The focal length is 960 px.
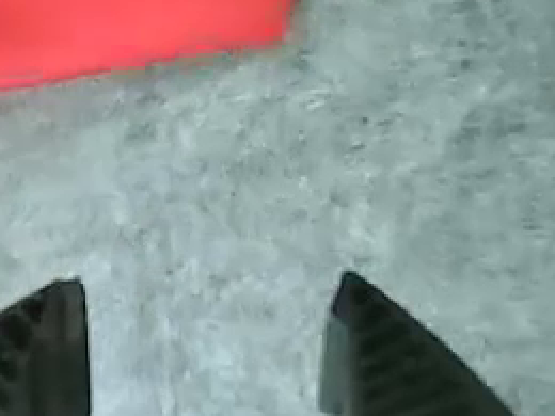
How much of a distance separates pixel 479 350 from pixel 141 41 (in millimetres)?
101

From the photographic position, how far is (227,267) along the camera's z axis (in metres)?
0.213

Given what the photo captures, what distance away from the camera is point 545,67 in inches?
8.00

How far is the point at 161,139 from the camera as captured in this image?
204 millimetres

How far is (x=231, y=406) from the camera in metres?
0.224

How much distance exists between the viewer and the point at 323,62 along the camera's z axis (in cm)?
20.0

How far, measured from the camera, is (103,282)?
21.3cm

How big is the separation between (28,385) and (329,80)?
0.355ft

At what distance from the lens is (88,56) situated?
0.606 feet

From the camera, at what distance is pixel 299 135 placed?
205 mm

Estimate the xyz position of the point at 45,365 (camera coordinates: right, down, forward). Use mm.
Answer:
(-29, 20, 119)

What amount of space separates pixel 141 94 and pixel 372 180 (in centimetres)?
5.2

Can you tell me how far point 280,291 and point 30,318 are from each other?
0.321 feet

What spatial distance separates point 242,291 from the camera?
0.705 ft

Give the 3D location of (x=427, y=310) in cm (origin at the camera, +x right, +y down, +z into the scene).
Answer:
(3.2, 2.2, 21.9)

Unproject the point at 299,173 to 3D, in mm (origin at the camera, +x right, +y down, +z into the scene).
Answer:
(5, -7, 208)

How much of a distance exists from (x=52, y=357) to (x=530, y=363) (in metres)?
0.134
